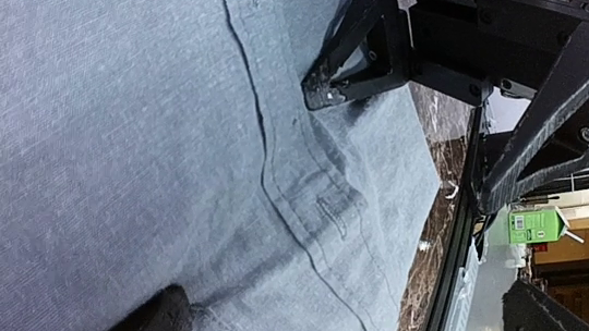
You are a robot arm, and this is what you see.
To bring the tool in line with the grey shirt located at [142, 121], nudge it left.
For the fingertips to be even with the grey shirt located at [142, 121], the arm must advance ten millimetres.
